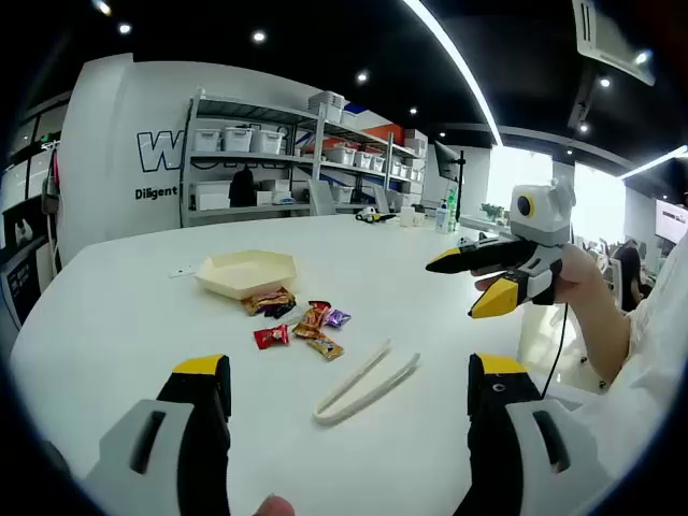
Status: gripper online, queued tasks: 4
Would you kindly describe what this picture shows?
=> A white table holds some wrapped sweets, a shallow tray and a pair of tongs, with gripper jaws in the foreground, a person's hand with another gripper on the right, and an office-like room behind.
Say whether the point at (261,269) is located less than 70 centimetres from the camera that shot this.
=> Yep
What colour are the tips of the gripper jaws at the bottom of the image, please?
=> The tips are yellow.
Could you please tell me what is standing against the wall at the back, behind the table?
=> It is a metal shelving unit holding storage bins.
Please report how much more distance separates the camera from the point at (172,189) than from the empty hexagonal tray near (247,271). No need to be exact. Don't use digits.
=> One hundred forty-two centimetres
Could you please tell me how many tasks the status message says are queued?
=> 4 tasks.
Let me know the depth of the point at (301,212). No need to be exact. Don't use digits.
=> Two hundred eighty-seven centimetres
